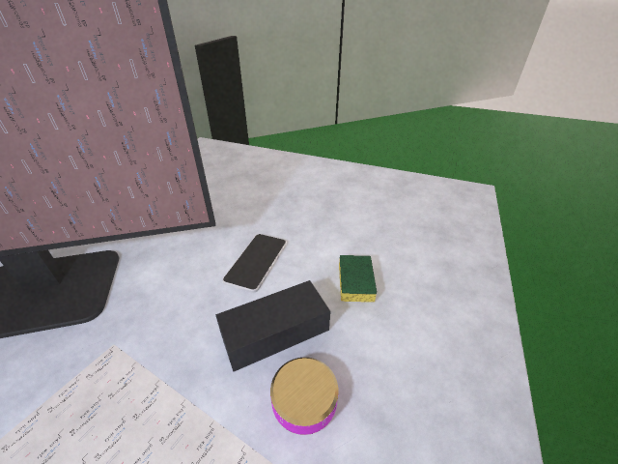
At what distance from the camera does the sponge at pixel (356,278) appear?
The sponge at pixel (356,278) sits about 0.552 m away.
At what distance from the camera does the phone at pixel (255,263) appear?
The phone at pixel (255,263) sits about 0.607 m away.
At what distance from the camera does the box at pixel (272,324) appear?
The box at pixel (272,324) sits about 0.453 m away.
At what distance from the camera does the can at pixel (304,395) appear?
The can at pixel (304,395) sits about 0.390 m away.
At what distance from the camera does the point at (75,256) appear?
The point at (75,256) sits about 0.616 m away.
At what distance from the camera does the point at (88,207) appear?
The point at (88,207) sits about 0.479 m away.
